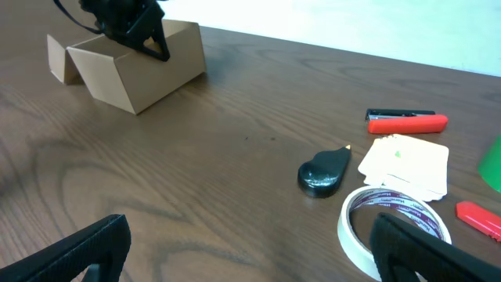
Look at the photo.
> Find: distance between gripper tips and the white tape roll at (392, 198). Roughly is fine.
9 in
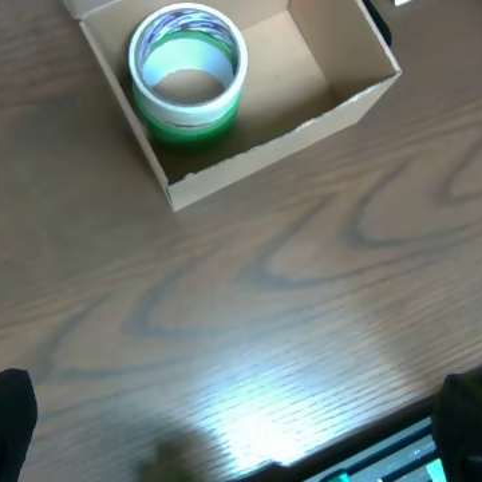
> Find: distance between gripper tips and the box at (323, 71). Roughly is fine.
15 in
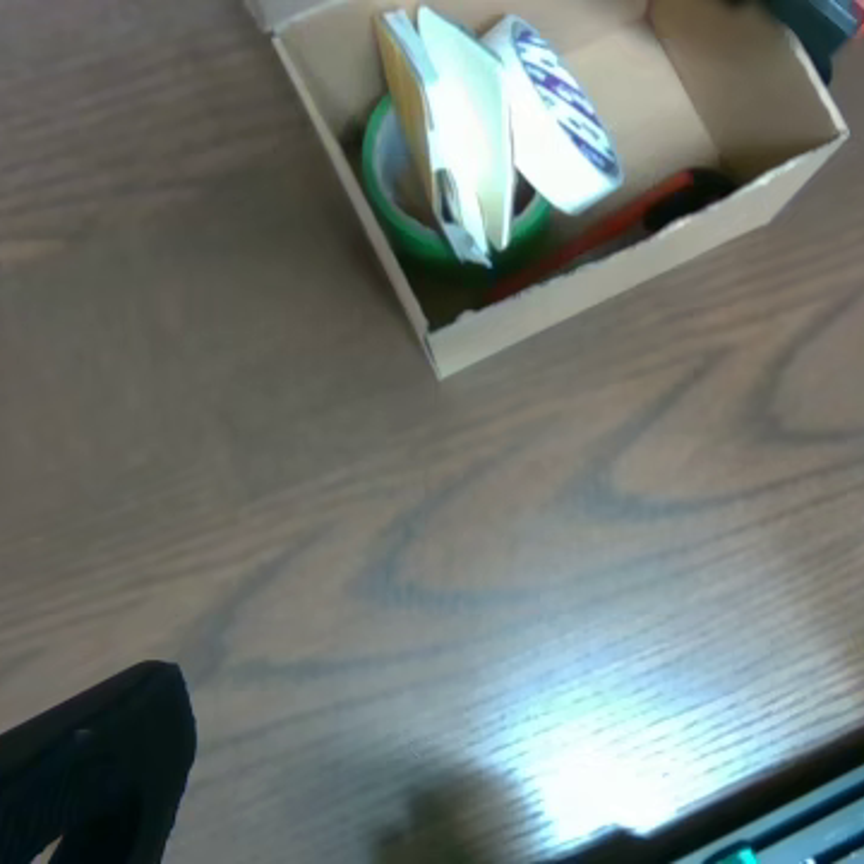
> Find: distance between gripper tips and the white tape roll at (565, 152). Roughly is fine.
11 in
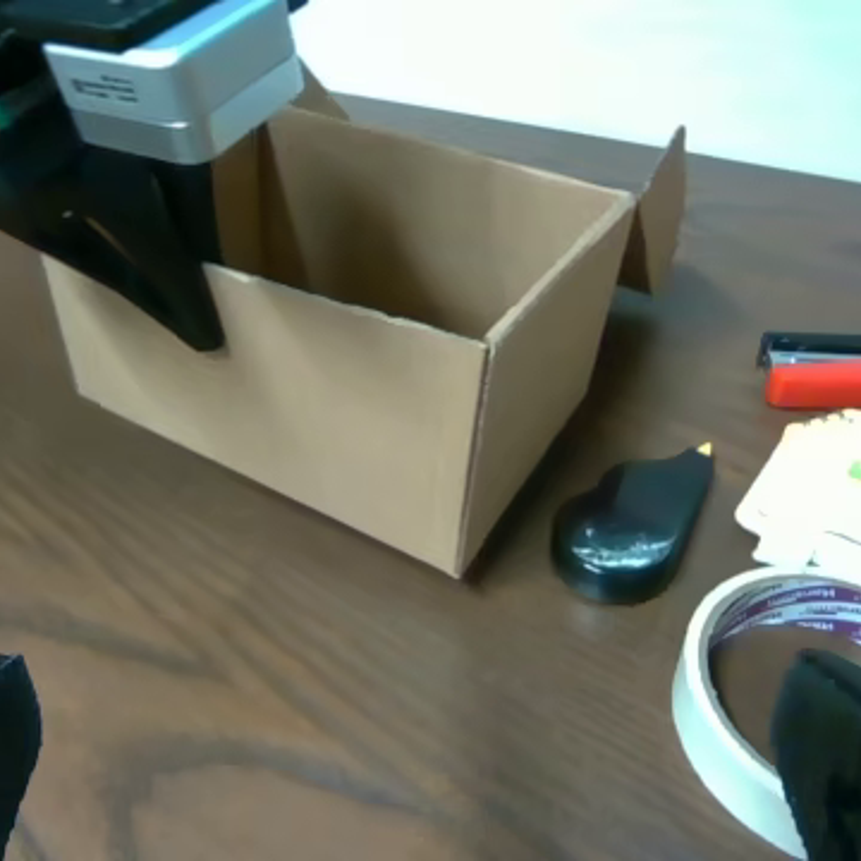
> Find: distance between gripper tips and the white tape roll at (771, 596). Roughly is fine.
8 in
